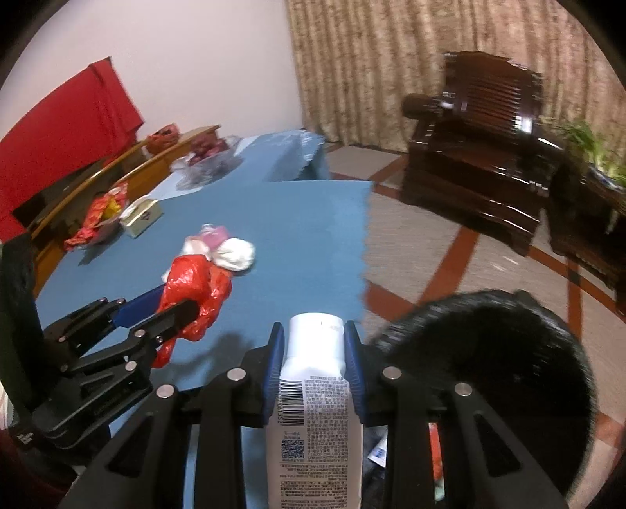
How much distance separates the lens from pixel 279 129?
2153mm

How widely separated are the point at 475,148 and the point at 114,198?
5.669 ft

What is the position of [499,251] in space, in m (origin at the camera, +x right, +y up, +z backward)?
(0.918, 0.073, -0.921)

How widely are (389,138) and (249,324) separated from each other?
85.59 inches

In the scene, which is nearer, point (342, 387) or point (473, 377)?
point (342, 387)

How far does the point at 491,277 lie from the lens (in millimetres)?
838

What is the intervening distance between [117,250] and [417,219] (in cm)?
131.4

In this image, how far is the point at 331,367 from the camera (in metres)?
0.097

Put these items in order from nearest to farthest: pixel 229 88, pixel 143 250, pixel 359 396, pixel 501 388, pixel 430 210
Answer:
pixel 359 396 → pixel 501 388 → pixel 143 250 → pixel 430 210 → pixel 229 88

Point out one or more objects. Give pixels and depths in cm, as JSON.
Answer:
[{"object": "black trash bin", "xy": [509, 352], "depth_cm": 21.7}, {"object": "white tube", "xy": [315, 392], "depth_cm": 9.0}]

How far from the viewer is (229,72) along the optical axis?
144.9cm

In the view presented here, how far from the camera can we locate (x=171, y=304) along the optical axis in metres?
0.146

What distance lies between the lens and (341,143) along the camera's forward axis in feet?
7.338

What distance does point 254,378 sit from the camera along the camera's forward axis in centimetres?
8.0

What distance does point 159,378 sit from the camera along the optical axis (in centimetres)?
25.0

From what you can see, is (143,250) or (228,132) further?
(228,132)

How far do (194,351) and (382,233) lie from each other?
3.416 feet

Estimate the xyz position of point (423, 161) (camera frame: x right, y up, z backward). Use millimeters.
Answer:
(566, 538, -1053)
